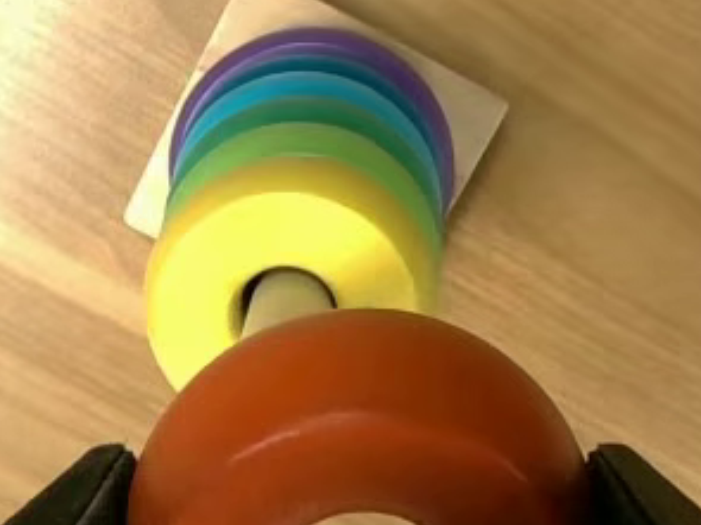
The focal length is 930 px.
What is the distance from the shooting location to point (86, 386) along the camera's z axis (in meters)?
0.308

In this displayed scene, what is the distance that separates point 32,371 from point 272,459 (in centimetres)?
24.9

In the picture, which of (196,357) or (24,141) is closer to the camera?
(196,357)

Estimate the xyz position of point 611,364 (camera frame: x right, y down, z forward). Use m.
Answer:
(0.085, 0.033, 0.306)

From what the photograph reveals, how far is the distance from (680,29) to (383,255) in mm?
170

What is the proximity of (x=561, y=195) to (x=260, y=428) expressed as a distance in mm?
224

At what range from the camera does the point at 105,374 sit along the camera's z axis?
0.307 metres

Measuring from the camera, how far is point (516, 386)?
8.6 cm

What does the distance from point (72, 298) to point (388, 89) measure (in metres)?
0.135

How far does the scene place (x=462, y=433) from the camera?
79 millimetres

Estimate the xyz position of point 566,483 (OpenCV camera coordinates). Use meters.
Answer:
(0.019, 0.019, 0.084)

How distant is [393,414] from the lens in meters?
0.078

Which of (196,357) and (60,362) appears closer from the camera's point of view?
(196,357)

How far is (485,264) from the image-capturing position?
295mm

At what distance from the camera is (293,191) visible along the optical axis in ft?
0.476

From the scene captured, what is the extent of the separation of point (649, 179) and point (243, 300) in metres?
0.175

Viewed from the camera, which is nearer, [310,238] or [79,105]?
[310,238]

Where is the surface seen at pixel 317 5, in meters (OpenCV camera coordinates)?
(-0.009, -0.071, 0.250)

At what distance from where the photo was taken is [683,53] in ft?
0.898

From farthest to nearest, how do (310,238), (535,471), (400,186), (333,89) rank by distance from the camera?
(333,89), (400,186), (310,238), (535,471)

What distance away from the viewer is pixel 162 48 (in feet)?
0.897

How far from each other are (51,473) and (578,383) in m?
0.178

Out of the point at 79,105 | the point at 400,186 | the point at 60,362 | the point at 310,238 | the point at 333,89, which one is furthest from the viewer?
the point at 60,362
